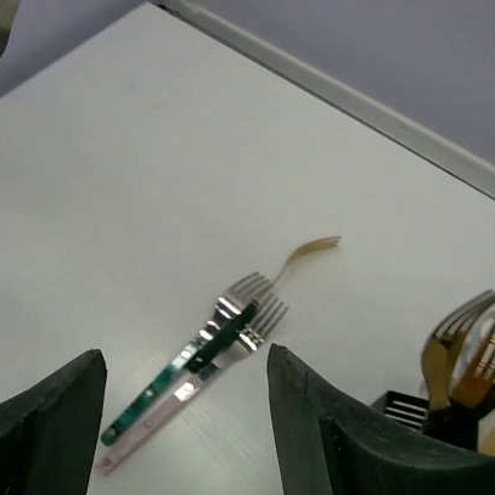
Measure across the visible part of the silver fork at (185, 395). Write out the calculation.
Actual span ≈ 21.7 cm
Edge pixels: (104, 473), (284, 303)
Span in pixels = sqrt((284 - 104)^2 + (473 - 303)^2) = 248 px
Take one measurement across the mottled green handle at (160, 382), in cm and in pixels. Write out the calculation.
Actual span ≈ 12.3 cm
Edge pixels: (103, 443), (202, 340)
Span in pixels = sqrt((202 - 103)^2 + (443 - 340)^2) = 143 px
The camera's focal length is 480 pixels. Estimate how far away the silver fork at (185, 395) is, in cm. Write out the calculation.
Distance = focal length * actual span / span in pixels = 480 * 21.7 / 248 = 42.0 cm
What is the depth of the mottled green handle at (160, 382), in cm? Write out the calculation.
Distance = focal length * actual span / span in pixels = 480 * 12.3 / 143 = 41.3 cm
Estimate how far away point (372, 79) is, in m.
0.559
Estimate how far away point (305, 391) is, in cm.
10.3
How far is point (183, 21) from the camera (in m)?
0.662
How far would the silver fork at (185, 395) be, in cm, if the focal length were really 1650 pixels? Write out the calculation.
Distance = focal length * actual span / span in pixels = 1650 * 21.7 / 248 = 144.4 cm
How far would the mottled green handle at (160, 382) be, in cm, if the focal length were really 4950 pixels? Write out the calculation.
Distance = focal length * actual span / span in pixels = 4950 * 12.3 / 143 = 425.8 cm
